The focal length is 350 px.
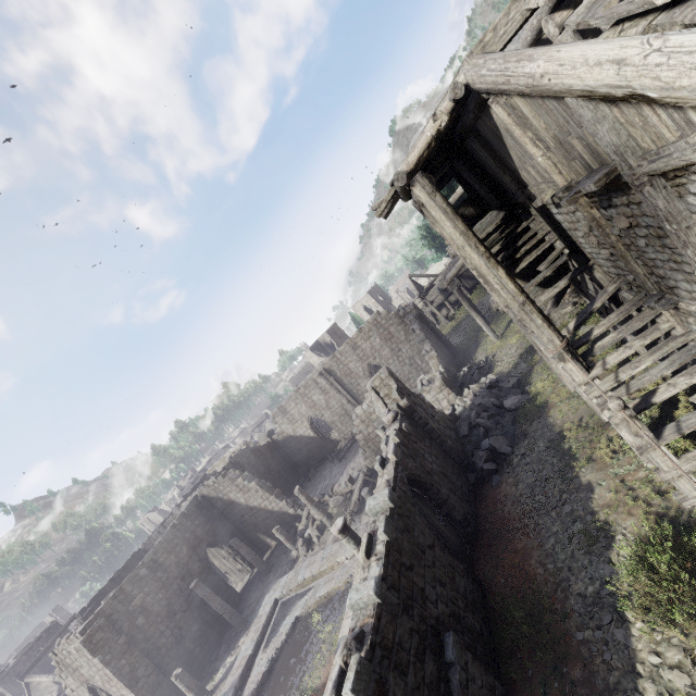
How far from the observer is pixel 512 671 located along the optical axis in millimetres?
7723

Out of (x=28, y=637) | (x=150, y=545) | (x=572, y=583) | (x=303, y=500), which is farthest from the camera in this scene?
(x=28, y=637)

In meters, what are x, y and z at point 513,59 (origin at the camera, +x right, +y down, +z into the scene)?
(2.62, -4.56, 5.50)

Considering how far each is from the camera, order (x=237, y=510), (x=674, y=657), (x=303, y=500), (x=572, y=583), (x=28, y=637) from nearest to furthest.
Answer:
(x=674, y=657) → (x=572, y=583) → (x=303, y=500) → (x=237, y=510) → (x=28, y=637)

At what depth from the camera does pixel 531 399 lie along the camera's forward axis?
14555mm

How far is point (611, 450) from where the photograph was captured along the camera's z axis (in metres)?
9.86

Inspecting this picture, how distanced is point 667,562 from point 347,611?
1143cm

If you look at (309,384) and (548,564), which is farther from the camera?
(309,384)

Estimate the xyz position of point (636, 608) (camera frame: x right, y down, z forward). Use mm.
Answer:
(5412, 4882, 6523)

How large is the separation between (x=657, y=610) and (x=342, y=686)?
234 inches

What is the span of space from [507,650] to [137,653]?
2032 centimetres

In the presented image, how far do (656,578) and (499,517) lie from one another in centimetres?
486

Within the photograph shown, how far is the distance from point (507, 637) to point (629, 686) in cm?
222

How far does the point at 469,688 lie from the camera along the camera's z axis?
21.7 ft

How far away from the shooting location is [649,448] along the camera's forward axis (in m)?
6.86

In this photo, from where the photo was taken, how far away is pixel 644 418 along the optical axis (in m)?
9.70

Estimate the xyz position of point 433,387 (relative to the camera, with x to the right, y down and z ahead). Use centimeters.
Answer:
(473, 220, 1930)

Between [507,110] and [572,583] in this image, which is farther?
[572,583]

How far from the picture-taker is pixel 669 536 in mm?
6777

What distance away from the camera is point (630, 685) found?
6.03 meters

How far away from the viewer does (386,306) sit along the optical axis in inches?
3135

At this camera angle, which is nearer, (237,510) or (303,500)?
(303,500)

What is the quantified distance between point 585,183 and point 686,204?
4.52 feet
